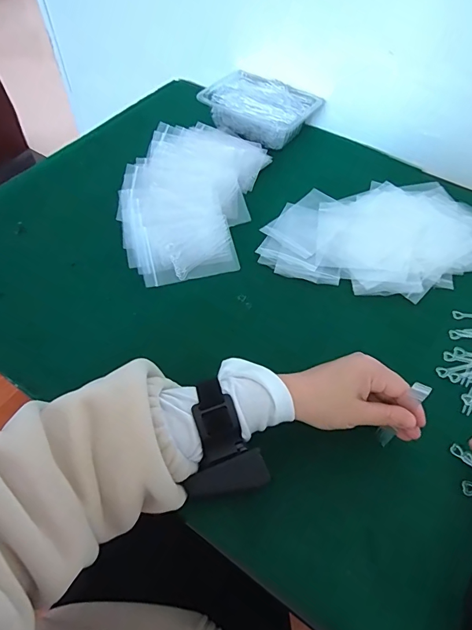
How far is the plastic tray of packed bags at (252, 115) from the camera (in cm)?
68.0
